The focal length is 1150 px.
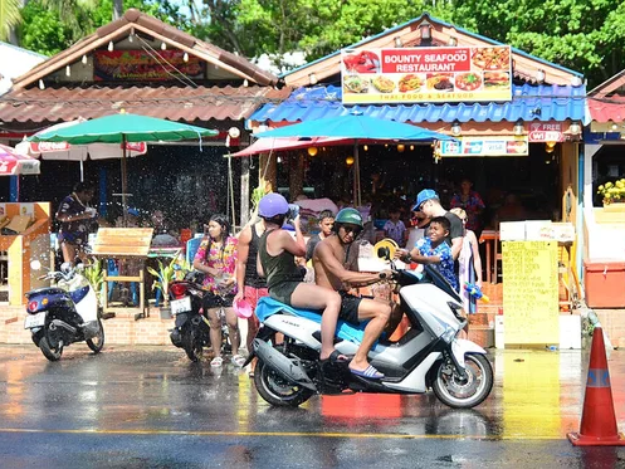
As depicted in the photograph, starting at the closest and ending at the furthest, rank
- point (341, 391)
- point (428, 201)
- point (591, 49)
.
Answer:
point (341, 391), point (428, 201), point (591, 49)

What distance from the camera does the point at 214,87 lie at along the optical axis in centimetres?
1881

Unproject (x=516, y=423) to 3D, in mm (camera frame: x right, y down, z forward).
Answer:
(1523, 1411, 8586)

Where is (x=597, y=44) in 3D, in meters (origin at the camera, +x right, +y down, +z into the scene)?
(6.22, -4.13, 24.98)

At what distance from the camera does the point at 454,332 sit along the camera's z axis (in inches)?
355

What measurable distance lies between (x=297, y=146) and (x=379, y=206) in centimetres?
323

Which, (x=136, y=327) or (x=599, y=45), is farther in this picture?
(x=599, y=45)

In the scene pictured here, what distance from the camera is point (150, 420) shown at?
882cm

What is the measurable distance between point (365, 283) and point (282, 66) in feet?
84.7

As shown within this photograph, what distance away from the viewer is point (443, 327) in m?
8.99

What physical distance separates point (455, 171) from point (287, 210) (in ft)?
36.5

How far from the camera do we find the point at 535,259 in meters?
13.3

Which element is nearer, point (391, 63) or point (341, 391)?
point (341, 391)

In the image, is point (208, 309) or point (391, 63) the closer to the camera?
point (208, 309)

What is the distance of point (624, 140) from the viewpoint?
17124 mm

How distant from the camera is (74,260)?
16.6m

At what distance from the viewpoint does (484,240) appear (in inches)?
677

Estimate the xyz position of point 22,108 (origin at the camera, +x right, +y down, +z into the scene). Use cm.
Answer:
(-456, -197, 1811)

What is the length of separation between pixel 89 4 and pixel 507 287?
83.8 feet

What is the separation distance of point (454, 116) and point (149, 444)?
396 inches

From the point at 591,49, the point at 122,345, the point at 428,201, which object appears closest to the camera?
the point at 428,201

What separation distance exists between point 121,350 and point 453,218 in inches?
188

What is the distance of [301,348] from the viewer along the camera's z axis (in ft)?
30.6
